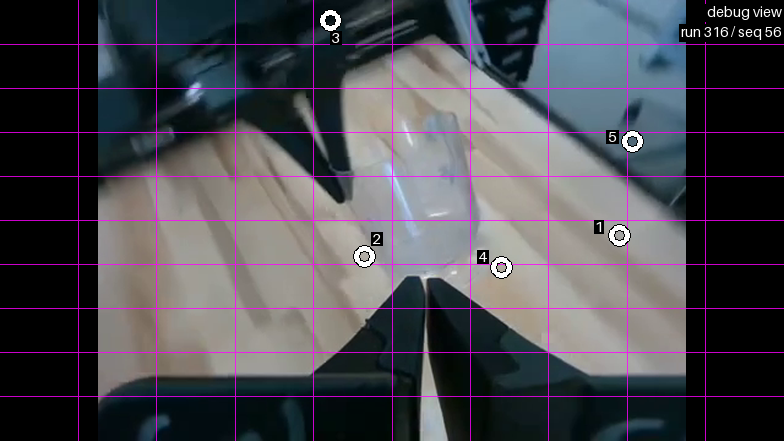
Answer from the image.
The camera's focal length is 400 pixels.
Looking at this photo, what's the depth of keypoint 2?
39.9 centimetres

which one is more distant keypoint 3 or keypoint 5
keypoint 5

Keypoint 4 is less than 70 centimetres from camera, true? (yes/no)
yes

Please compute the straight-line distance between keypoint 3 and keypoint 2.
25.2 centimetres

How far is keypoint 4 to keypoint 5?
147.4 centimetres

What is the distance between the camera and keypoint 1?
39.5 centimetres

